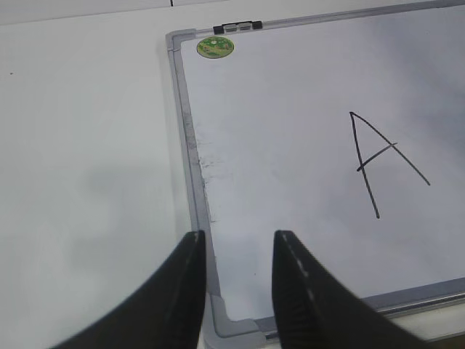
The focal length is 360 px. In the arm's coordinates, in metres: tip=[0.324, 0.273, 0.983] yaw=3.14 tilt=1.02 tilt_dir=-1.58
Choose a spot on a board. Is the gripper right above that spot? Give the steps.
Board: at (269, 153)
Where the gripper would land: below the picture
Gap right in the picture: about 0.041 m
Gap up in the picture: about 0.205 m
Picture right, in the arm's axes = (cos(yaw), sin(yaw)) = (cos(3.14), sin(3.14)) = (-1.000, 0.002)
Picture up, in the arm's axes = (-sin(yaw), cos(yaw)) = (-0.002, -1.000)
Move = gap right * picture right + gap up * picture up = 0.041 * (-1.000, 0.002) + 0.205 * (-0.002, -1.000) = (-0.041, -0.205) m
Target = tip + move = (0.324, 0.273) + (-0.041, -0.205) = (0.283, 0.068) m
Distance to move = sqrt((-0.041)^2 + (-0.205)^2) = 0.209 m
Lined up (within 0.02 m)? 0.209 >= 0.02, so no
